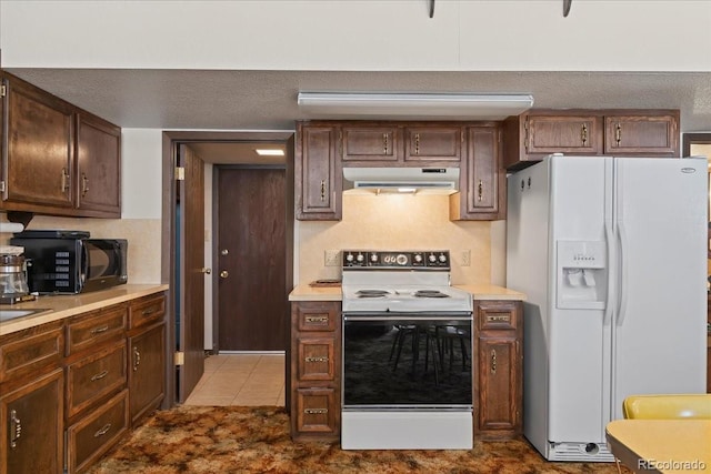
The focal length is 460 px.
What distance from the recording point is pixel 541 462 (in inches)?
101

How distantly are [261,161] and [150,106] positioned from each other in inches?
70.9

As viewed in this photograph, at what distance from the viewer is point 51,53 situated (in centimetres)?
217

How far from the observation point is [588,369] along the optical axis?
2547mm

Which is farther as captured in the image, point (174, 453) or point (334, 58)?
point (174, 453)

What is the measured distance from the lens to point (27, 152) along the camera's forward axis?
2320 mm

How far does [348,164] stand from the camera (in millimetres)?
3051

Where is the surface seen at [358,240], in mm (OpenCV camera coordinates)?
(21, 25, 3428)

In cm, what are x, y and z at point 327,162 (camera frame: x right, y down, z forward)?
(-19, -50, 306)

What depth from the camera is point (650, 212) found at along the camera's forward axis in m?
2.54

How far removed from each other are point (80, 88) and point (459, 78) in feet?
6.64

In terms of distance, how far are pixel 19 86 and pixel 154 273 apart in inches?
58.8

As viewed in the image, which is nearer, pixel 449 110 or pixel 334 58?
pixel 334 58

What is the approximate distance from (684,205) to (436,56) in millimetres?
1634

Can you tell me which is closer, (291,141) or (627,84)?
(627,84)

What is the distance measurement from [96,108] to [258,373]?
2.56m

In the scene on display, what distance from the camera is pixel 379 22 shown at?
7.28 feet

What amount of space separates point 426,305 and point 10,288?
2.19 meters

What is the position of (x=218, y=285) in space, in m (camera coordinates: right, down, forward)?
(-1.44, 0.51, 4.79)

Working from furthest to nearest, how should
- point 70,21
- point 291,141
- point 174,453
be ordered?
point 291,141, point 174,453, point 70,21

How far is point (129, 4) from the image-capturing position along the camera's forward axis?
219 centimetres

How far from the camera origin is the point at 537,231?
273 cm

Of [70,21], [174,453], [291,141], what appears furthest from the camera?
[291,141]
